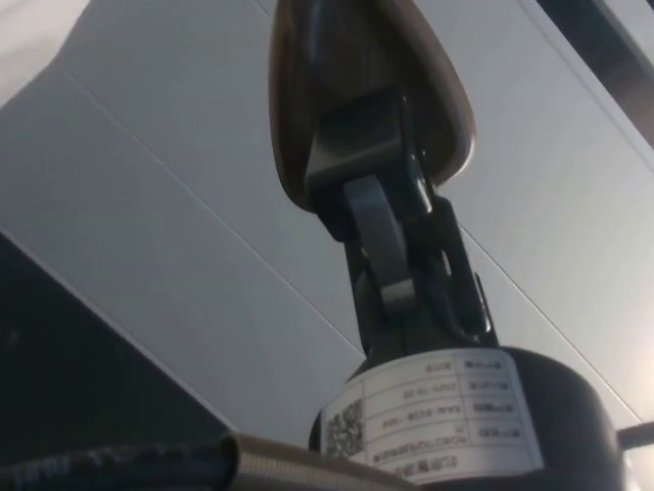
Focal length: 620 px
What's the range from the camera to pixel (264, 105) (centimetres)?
~140.8 cm.
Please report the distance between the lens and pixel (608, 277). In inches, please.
~61.2 in.
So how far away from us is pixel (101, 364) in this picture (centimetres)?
~162.8 cm.
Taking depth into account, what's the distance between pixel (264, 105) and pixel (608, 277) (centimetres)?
~93.9 cm.
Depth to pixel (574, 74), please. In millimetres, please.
~1390 mm.
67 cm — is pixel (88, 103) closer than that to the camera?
No.
